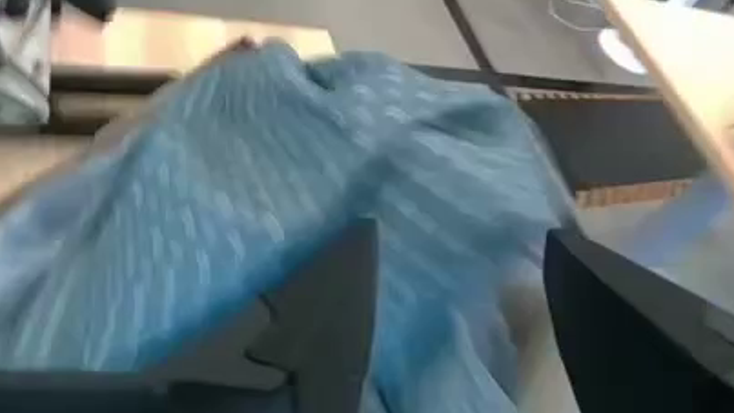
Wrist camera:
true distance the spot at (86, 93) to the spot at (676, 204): 1.3 m.
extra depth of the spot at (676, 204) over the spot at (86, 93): 0.8 m.
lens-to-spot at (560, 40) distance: 2.6 m.
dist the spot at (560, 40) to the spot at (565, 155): 0.8 m.
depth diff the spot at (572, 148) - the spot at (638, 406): 2.1 m.
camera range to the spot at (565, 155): 2.1 m.
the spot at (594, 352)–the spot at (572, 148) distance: 2.2 m.
